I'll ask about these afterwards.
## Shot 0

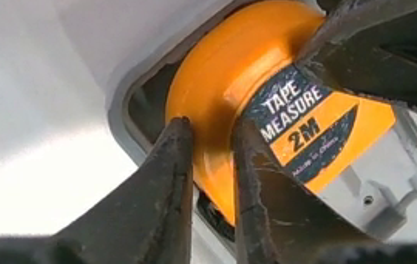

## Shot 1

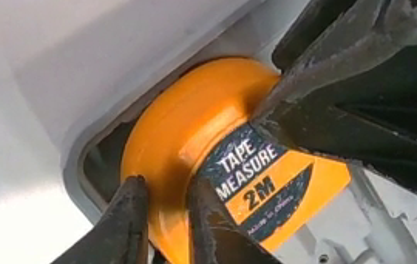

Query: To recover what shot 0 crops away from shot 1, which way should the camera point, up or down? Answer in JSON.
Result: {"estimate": "up"}
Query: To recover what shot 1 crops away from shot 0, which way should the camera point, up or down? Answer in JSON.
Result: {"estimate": "down"}
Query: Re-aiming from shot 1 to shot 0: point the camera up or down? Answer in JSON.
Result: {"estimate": "down"}
